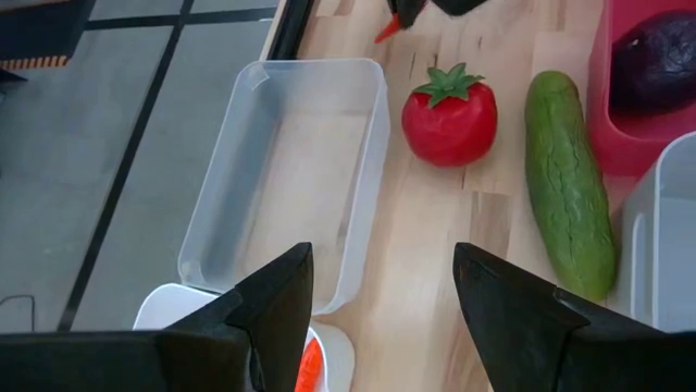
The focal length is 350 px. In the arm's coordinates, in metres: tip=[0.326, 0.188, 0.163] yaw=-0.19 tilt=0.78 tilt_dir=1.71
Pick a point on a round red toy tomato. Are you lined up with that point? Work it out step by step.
Round red toy tomato: at (450, 110)
Spot straight below the gripper: (436, 307)
Gap right in the image ~ 0.026 m
Gap up in the image ~ 0.118 m
Image right, in the arm's axes = (cos(yaw), sin(yaw)) = (cos(-0.19), sin(-0.19)) = (0.982, -0.189)
Image up, in the arm's axes = (-sin(yaw), cos(yaw)) = (0.189, 0.982)
Move = gap right * image right + gap up * image up = 0.026 * (0.982, -0.189) + 0.118 * (0.189, 0.982) = (0.048, 0.111) m
Goal = tip + move = (0.326, 0.188) + (0.048, 0.111) = (0.374, 0.299) m
Length of the move = sqrt(0.048**2 + 0.111**2) = 0.121 m
Lined up (within 0.02 m)? 0.121 >= 0.02, so no
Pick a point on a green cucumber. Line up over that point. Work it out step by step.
Green cucumber: at (563, 175)
Spot straight below the gripper: (436, 307)
Gap right in the image ~ 0.090 m
Gap up in the image ~ 0.072 m
Image right, in the arm's axes = (cos(yaw), sin(yaw)) = (cos(-0.19), sin(-0.19)) = (0.982, -0.189)
Image up, in the arm's axes = (-sin(yaw), cos(yaw)) = (0.189, 0.982)
Move = gap right * image right + gap up * image up = 0.090 * (0.982, -0.189) + 0.072 * (0.189, 0.982) = (0.102, 0.054) m
Goal = tip + move = (0.326, 0.188) + (0.102, 0.054) = (0.428, 0.242) m
Length of the move = sqrt(0.102**2 + 0.054**2) = 0.115 m
Already lined up (within 0.02 m)? 0.115 >= 0.02, so no
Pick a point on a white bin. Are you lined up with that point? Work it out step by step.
White bin: at (290, 190)
Spot straight below the gripper: (436, 307)
Gap right in the image ~ -0.120 m
Gap up in the image ~ 0.105 m
Image right, in the arm's axes = (cos(yaw), sin(yaw)) = (cos(-0.19), sin(-0.19)) = (0.982, -0.189)
Image up, in the arm's axes = (-sin(yaw), cos(yaw)) = (0.189, 0.982)
Move = gap right * image right + gap up * image up = -0.120 * (0.982, -0.189) + 0.105 * (0.189, 0.982) = (-0.098, 0.126) m
Goal = tip + move = (0.326, 0.188) + (-0.098, 0.126) = (0.228, 0.314) m
Length of the move = sqrt((-0.098)**2 + 0.126**2) = 0.160 m
Lined up (within 0.02 m)? 0.160 >= 0.02, so no
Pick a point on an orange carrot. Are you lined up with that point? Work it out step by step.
Orange carrot: at (312, 358)
Spot straight below the gripper: (436, 307)
Gap right in the image ~ -0.089 m
Gap up in the image ~ -0.035 m
Image right, in the arm's axes = (cos(yaw), sin(yaw)) = (cos(-0.19), sin(-0.19)) = (0.982, -0.189)
Image up, in the arm's axes = (-sin(yaw), cos(yaw)) = (0.189, 0.982)
Move = gap right * image right + gap up * image up = -0.089 * (0.982, -0.189) + (-0.035) * (0.189, 0.982) = (-0.094, -0.018) m
Goal = tip + move = (0.326, 0.188) + (-0.094, -0.018) = (0.232, 0.170) m
Length of the move = sqrt((-0.094)**2 + (-0.018)**2) = 0.096 m
Lined up (within 0.02 m)? 0.096 >= 0.02, so no
